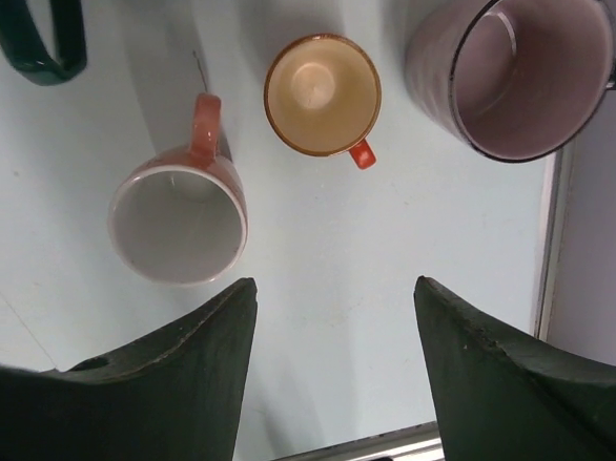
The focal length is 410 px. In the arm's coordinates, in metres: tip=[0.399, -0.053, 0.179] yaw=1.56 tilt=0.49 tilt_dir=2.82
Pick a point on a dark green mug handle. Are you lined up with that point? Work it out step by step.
Dark green mug handle: pixel (23, 47)
Where the gripper would land: (301, 168)
Gap right in the picture ≈ -0.109 m
Gap up in the picture ≈ 0.080 m
Picture right, in the arm's axes = (cos(yaw), sin(yaw)) = (cos(1.56), sin(1.56)) = (0.011, 1.000)
Picture up, in the arm's axes = (-sin(yaw), cos(yaw)) = (-1.000, 0.011)
Move = gap right × picture right + gap up × picture up = -0.109 × (0.011, 1.000) + 0.080 × (-1.000, 0.011) = (-0.081, -0.108) m
Goal = tip + move = (0.399, -0.053) + (-0.081, -0.108) = (0.318, -0.161) m
Length of the move = √((-0.081)² + (-0.108)²) = 0.135 m
Lined up (within 0.02 m)? 0.135 ≥ 0.02, so no
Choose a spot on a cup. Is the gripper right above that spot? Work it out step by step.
Cup: pixel (178, 212)
Where the gripper would land: (301, 168)
Gap right in the picture ≈ -0.083 m
Gap up in the picture ≈ -0.018 m
Picture right, in the arm's axes = (cos(yaw), sin(yaw)) = (cos(1.56), sin(1.56)) = (0.011, 1.000)
Picture up, in the arm's axes = (-sin(yaw), cos(yaw)) = (-1.000, 0.011)
Move = gap right × picture right + gap up × picture up = -0.083 × (0.011, 1.000) + (-0.018) × (-1.000, 0.011) = (0.017, -0.083) m
Goal = tip + move = (0.399, -0.053) + (0.017, -0.083) = (0.416, -0.136) m
Length of the move = √(0.017² + (-0.083)²) = 0.085 m
Lined up (within 0.02 m)? 0.085 ≥ 0.02, so no
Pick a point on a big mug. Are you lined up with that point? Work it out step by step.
Big mug: pixel (512, 68)
Where the gripper would land: (301, 168)
Gap right in the picture ≈ 0.146 m
Gap up in the picture ≈ 0.065 m
Picture right, in the arm's axes = (cos(yaw), sin(yaw)) = (cos(1.56), sin(1.56)) = (0.011, 1.000)
Picture up, in the arm's axes = (-sin(yaw), cos(yaw)) = (-1.000, 0.011)
Move = gap right × picture right + gap up × picture up = 0.146 × (0.011, 1.000) + 0.065 × (-1.000, 0.011) = (-0.063, 0.147) m
Goal = tip + move = (0.399, -0.053) + (-0.063, 0.147) = (0.336, 0.094) m
Length of the move = √((-0.063)² + 0.147²) = 0.160 m
Lined up (within 0.02 m)? 0.160 ≥ 0.02, so no
